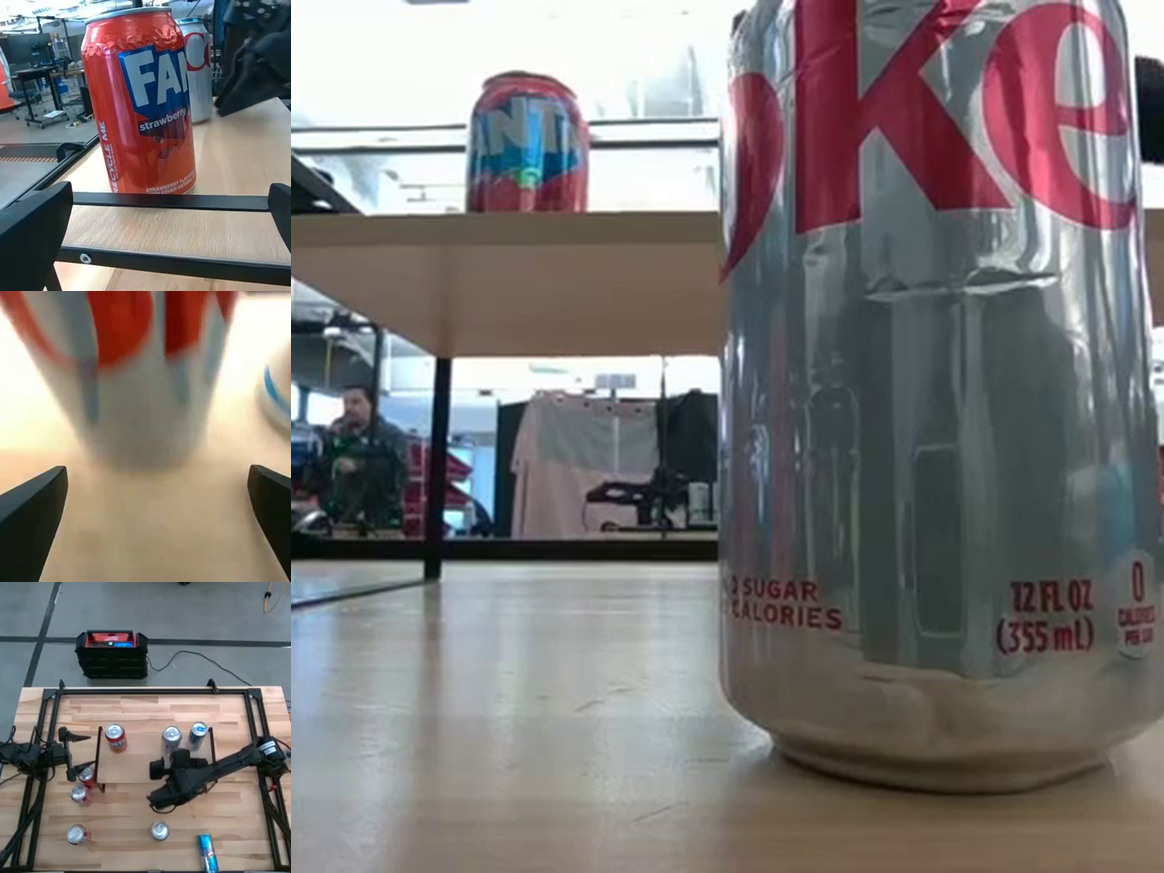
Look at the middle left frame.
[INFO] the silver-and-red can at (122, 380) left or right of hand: left
